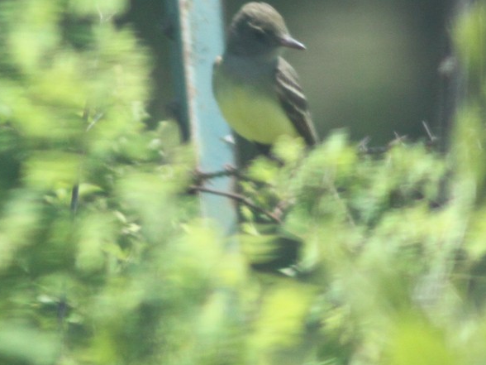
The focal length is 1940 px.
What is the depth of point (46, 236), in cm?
82.2
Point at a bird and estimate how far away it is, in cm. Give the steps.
Pixel: (260, 85)
Edges: (250, 2), (269, 152)
Size in pixels = √((269 - 250)² + (152 - 2)²) = 151 px
Physical size ≈ 11.5 cm
Distance from the camera = focal length · physical size / size in pixels = 1940 · 11.5 / 151 = 147.7 cm
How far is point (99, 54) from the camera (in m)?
0.847
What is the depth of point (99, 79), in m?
0.842
